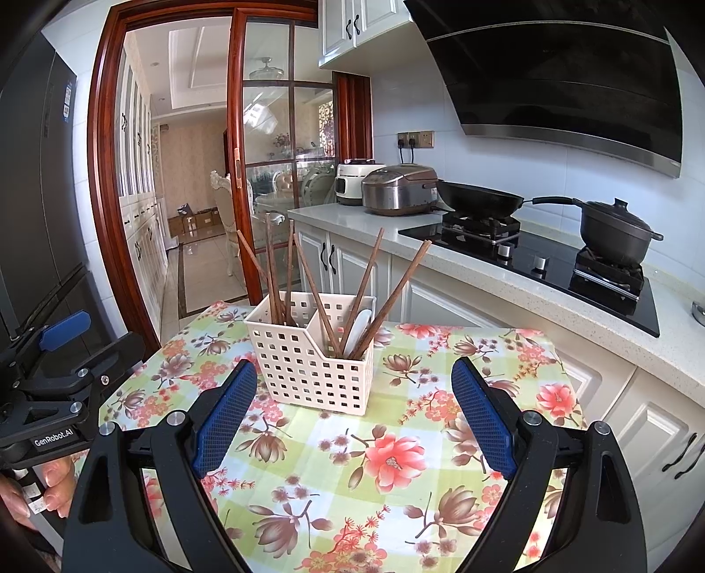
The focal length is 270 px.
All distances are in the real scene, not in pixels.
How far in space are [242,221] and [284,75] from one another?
3.038ft

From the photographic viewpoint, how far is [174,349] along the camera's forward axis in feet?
1.586

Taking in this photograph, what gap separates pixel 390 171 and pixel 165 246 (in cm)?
431.7

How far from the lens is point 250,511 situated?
216 mm

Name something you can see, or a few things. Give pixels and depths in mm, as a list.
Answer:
- white spoon (359, 330): 348 mm

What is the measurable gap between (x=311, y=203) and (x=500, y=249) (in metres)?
1.304

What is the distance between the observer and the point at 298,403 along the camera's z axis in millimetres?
366

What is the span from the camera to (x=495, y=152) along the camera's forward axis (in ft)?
3.084

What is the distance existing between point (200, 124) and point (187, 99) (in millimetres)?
1307

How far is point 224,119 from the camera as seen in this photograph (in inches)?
172.10

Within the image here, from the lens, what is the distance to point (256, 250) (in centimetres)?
152.4

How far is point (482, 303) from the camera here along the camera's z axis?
1.957ft

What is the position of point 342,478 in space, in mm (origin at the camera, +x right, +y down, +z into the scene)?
(-15, 220, 267)

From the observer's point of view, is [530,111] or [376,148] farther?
[376,148]

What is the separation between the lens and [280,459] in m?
0.289

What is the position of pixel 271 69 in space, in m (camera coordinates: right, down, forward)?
(-0.480, -1.283, 1.133)

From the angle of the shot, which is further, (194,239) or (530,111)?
(194,239)

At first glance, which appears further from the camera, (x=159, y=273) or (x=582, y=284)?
(x=159, y=273)
